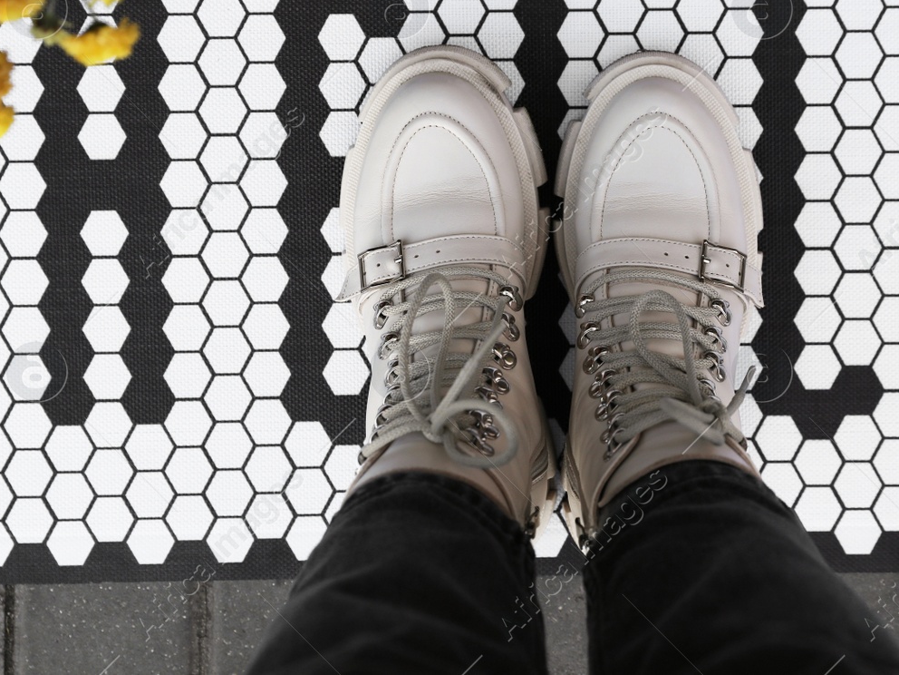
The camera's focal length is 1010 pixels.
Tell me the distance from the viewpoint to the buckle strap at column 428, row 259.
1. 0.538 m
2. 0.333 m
1
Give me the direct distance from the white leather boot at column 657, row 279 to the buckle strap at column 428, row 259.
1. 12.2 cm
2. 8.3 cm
1
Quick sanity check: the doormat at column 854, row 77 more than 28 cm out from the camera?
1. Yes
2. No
1
